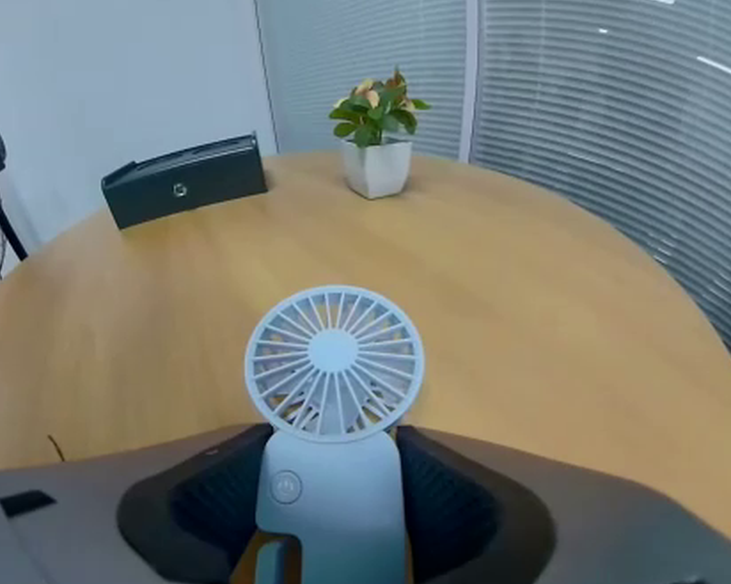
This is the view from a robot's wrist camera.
Range to the surface at [210, 119]? [meters]
approx. 1.139 metres
How far into the scene is the surface at [144, 393], counting from the camera? [meters]
approx. 0.123 metres
If I'm looking through this camera, how far away is the surface at [437, 86]? [meters]
approx. 0.674 metres
Depth reading at the surface at [371, 375]? [meters]
approx. 0.102 metres
Work out how far the surface at [391, 492] is from the surface at [233, 377]. [meters]
approx. 0.104 metres
What's farther from the viewpoint: the surface at [233, 377] or the surface at [410, 181]?
the surface at [410, 181]
Depth to the surface at [391, 492], please. [meters]
approx. 0.080 metres
